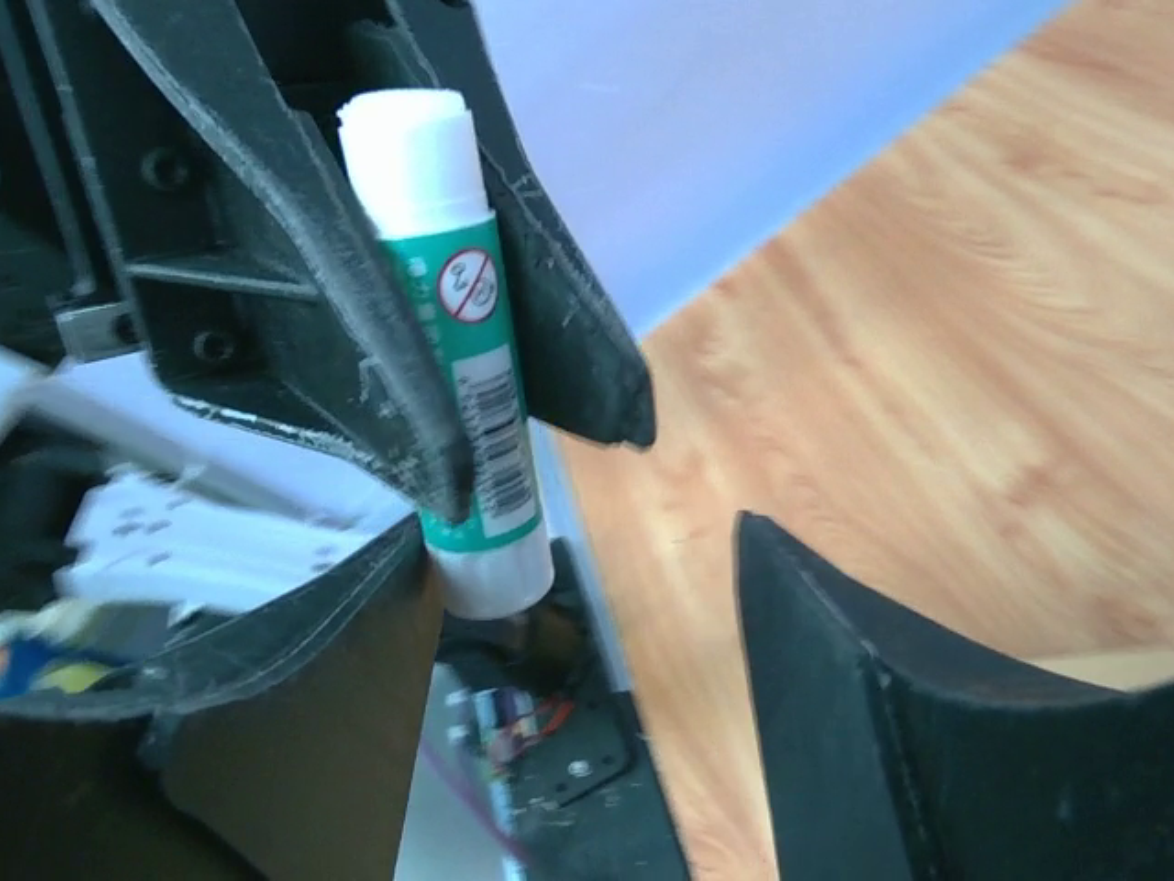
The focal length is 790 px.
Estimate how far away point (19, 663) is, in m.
0.451
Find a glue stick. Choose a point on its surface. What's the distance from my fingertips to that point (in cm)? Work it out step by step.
Where the fingertips would meet: at (558, 531), depth ≈ 14.9 cm
Glue stick: at (406, 127), depth ≈ 9.8 cm
Forward = object depth - fingertip depth = 9.8 - 14.9 = -5.1 cm
Right of the fingertips ≈ -1.7 cm
Down from the fingertips ≈ -5.7 cm
Straight-line distance = sqrt(forward^2 + right^2 + down^2) = sqrt((-5.1)^2 + (-1.7)^2 + (-5.7)^2) = 7.8 cm
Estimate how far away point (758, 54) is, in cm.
63.8
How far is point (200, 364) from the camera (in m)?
0.141
